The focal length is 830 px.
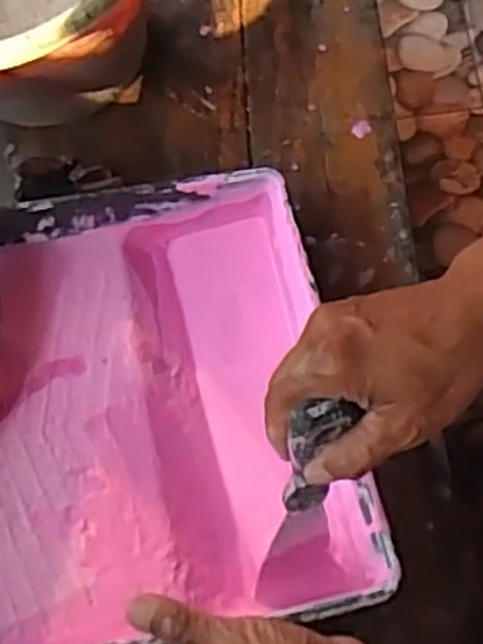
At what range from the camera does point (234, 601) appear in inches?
21.16

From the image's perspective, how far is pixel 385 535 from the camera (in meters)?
0.49

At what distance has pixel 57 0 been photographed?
0.71m

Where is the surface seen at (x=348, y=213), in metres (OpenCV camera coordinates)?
(0.085, -0.086, 0.637)

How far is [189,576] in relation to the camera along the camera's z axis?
52.2 centimetres

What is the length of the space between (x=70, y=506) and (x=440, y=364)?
263 millimetres

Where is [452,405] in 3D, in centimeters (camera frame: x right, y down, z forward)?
(9.5, 3.6, 37.1)

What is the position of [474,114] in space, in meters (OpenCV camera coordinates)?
(0.435, -0.388, 1.475)

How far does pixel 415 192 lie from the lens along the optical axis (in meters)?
1.45

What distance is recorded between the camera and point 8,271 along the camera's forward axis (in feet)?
1.91

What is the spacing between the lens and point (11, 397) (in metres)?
0.55

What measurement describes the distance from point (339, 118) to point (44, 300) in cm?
27.3

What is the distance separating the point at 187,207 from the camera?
23.02 inches

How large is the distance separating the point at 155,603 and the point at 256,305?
0.22 metres

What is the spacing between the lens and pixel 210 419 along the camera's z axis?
583mm

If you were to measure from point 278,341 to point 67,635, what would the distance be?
8.87 inches

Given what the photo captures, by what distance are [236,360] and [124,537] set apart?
0.14m
